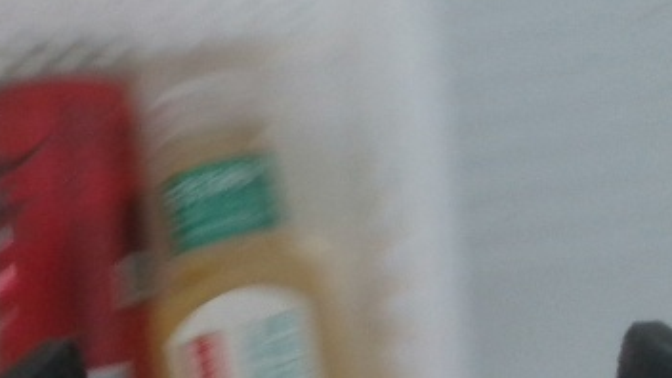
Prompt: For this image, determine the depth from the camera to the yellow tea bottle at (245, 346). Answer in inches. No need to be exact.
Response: 10in

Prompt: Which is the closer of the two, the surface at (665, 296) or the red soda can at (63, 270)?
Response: The red soda can at (63, 270)

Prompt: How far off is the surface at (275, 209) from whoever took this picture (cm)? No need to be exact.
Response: 29cm

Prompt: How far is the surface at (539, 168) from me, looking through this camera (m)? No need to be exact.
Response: 0.35m

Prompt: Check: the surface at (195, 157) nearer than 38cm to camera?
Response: Yes

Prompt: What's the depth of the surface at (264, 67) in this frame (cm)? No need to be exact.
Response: 34cm

